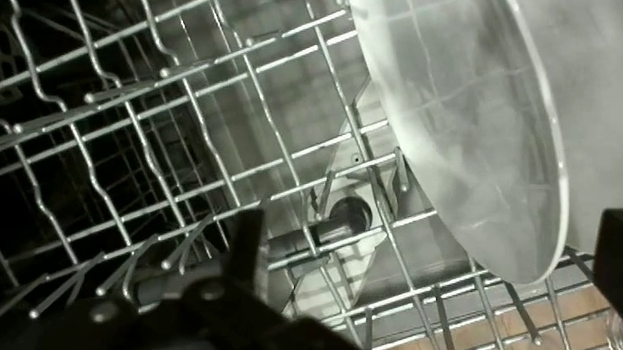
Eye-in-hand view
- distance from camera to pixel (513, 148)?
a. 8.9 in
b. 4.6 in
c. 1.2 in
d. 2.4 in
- a
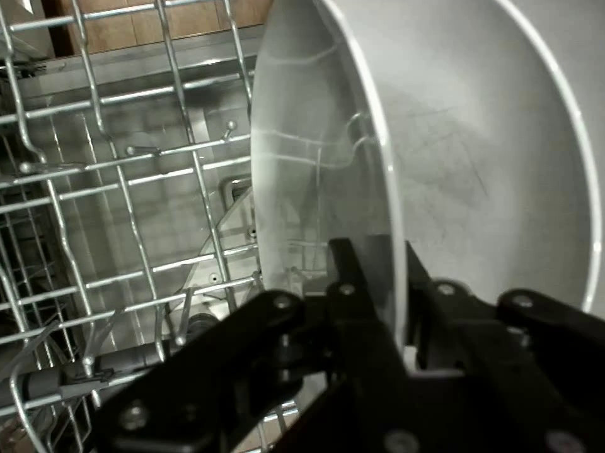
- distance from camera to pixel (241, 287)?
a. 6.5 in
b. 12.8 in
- b
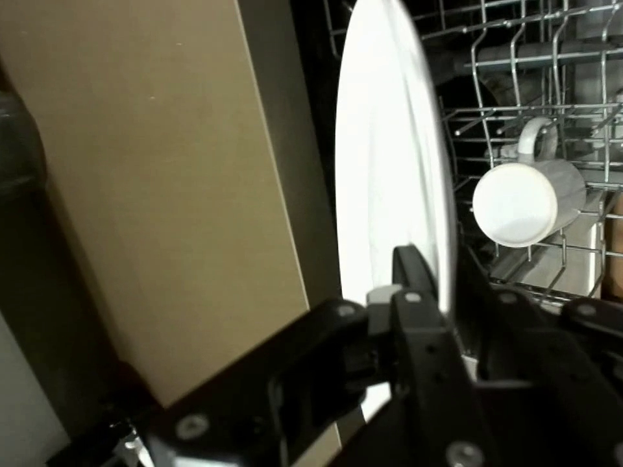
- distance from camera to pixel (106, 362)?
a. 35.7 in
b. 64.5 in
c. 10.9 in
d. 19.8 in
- a
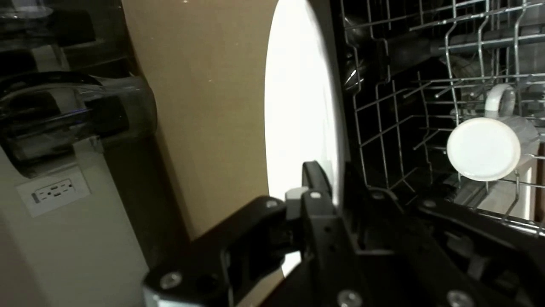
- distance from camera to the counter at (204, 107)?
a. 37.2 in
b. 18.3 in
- b
